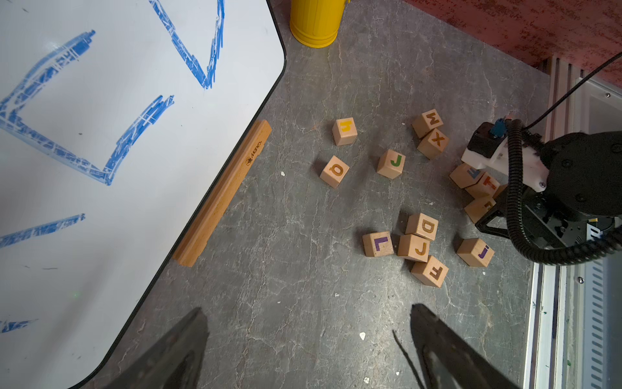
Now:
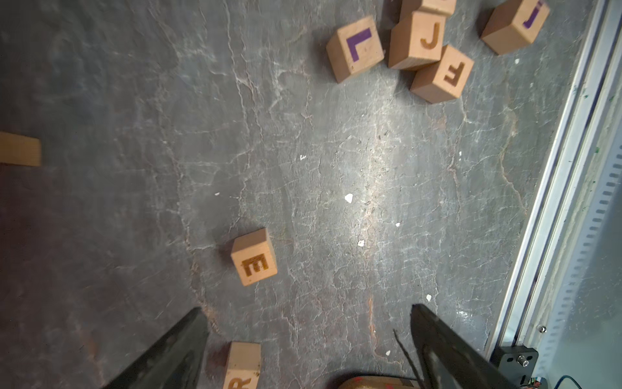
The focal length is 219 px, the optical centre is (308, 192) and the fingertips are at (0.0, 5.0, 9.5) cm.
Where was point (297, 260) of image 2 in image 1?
[315, 376]
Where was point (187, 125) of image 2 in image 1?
[278, 256]
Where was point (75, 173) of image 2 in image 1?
[211, 264]
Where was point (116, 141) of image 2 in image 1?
[240, 254]
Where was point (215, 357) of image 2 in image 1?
out of view
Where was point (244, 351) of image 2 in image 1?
out of view
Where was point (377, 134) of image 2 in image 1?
[387, 294]
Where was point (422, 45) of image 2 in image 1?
[416, 252]
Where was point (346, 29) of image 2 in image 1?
[374, 234]
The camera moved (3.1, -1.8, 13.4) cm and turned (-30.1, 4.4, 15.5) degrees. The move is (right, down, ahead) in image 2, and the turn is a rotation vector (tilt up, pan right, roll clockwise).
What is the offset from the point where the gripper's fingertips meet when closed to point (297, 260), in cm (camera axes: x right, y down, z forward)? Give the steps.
Same point in image 1: (315, 376)
Lens distortion: small, but non-square pixels can throw off triangulation
Estimated depth ~ 21.7 cm
Right of the camera ~ -1.1 cm
Down from the camera ~ 6.3 cm
Offset = (right, down, depth) - fingertips = (-1.1, 6.3, 21.7) - (0.0, 5.0, 9.5) = (-1.1, 1.3, 12.2) cm
Between the fingers? no
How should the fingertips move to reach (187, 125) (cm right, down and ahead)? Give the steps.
Same point in image 1: (278, 256)
Lens distortion: small
Corrected for the turn = (278, 256) rotated by (30.1, -4.4, -15.5) degrees = (264, 148)
Disparity in x = 264 - 187 = 77 px
Pixels from centre = 264 - 308 = -44 px
Depth = (focal length * move right - pixels from centre * move ahead) / disparity = (219 * 3.1 - (-44) * 13.4) / 77 = (678.9 - (-589.6)) / 77 = 1268.5 / 77 = 16.5 cm
Right of the camera ~ -9.1 cm
Down from the camera ~ -4.8 cm
Offset = (right, down, depth) - fingertips = (-9.1, -4.8, 16.5) - (0.0, 5.0, 9.5) = (-9.1, -9.8, 7.0) cm
Between the fingers? no
